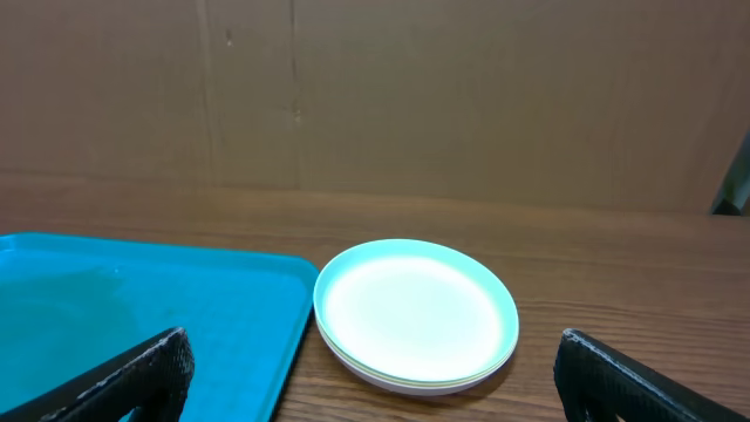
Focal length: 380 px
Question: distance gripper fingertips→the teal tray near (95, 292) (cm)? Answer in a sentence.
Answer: Measured at the fingertips, my distance to the teal tray near (95, 292) is 40.7 centimetres.

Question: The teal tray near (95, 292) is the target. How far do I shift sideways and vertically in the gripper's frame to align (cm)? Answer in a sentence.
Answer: To center the teal tray near (95, 292) on the tool axis, the gripper moves 28.4 centimetres to the left and 16.6 centimetres down.

